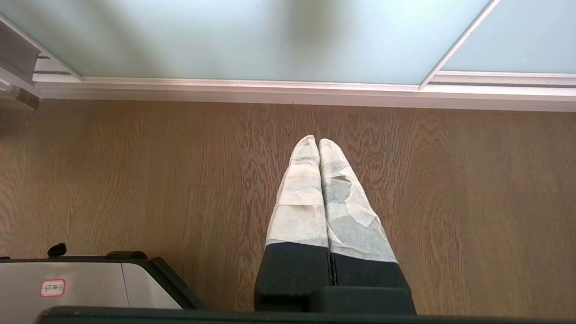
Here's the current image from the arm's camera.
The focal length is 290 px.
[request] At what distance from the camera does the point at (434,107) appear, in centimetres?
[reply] I'd say 78.6 cm.
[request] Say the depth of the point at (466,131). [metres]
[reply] About 0.775 m from the camera.
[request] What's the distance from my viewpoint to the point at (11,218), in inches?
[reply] Maybe 27.5 in.
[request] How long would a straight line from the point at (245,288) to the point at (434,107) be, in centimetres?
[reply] The distance is about 67.7 cm.
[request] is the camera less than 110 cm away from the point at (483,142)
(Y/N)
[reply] Y
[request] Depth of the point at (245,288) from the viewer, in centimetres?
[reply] Around 66.9 cm.
